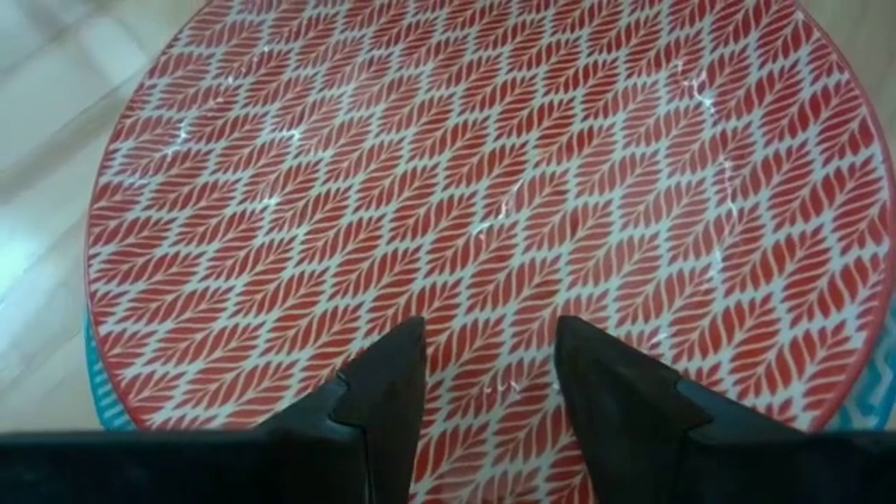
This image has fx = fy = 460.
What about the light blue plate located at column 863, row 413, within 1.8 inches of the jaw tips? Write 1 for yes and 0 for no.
0

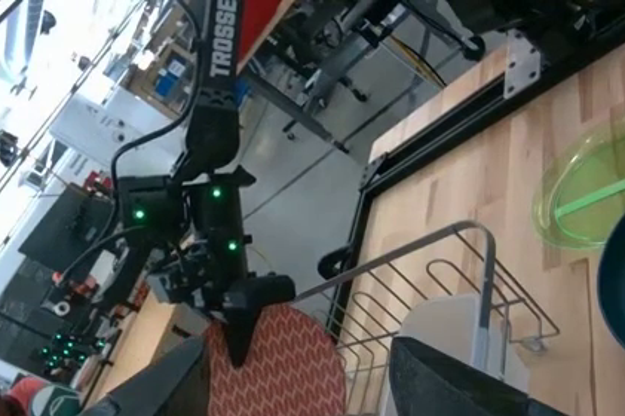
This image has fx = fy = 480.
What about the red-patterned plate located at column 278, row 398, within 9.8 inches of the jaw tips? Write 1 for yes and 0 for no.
0

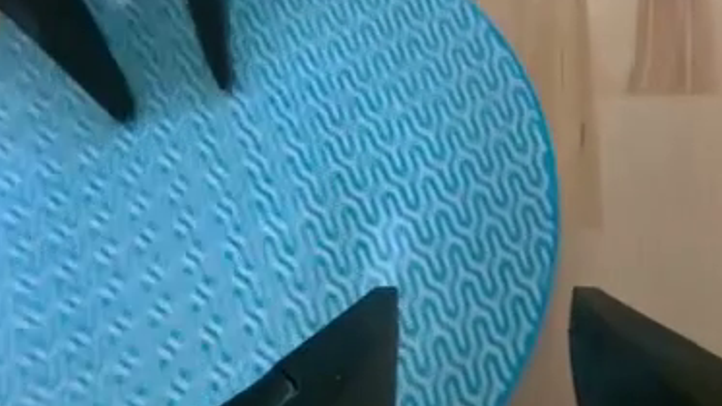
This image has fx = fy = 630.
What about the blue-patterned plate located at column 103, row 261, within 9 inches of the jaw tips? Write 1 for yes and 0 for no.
1

